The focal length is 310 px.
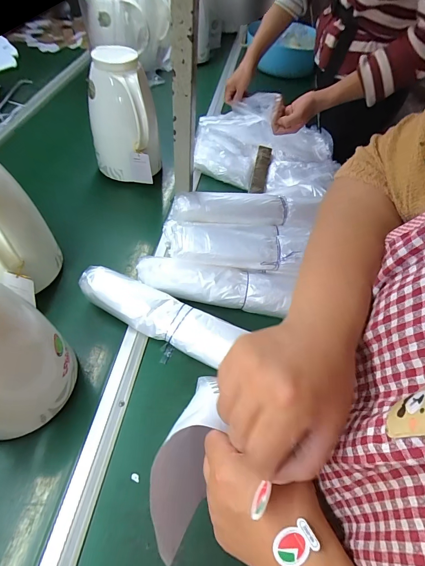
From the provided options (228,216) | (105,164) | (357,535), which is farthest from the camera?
(105,164)

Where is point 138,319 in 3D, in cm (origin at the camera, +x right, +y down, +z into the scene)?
(-12.2, 6.1, 50.8)

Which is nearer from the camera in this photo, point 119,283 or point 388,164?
point 388,164

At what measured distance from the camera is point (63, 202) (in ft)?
2.54

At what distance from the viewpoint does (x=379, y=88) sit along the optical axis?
2.412 ft

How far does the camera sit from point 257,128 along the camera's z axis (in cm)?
86.9

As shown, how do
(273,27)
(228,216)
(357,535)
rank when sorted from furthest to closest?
(273,27) > (228,216) > (357,535)

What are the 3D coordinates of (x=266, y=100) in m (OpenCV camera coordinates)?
(0.146, -0.490, 0.826)

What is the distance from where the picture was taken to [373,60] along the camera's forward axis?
72.1 centimetres

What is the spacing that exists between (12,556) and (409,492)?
1.475 feet

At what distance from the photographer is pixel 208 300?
56.1cm

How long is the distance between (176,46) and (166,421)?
532mm

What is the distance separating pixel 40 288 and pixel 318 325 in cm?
49.7

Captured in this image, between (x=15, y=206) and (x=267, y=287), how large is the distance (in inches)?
17.04

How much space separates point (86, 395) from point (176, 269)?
251 mm

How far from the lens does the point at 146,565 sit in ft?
1.21

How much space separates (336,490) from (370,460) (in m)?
0.06

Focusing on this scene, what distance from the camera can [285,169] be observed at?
0.82 metres

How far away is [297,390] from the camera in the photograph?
0.572ft

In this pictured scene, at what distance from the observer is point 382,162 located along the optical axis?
288 mm

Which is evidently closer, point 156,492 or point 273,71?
point 156,492

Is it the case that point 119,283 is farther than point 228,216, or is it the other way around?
point 228,216

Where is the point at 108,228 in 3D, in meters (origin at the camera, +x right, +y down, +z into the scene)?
(-0.280, -0.148, 0.832)
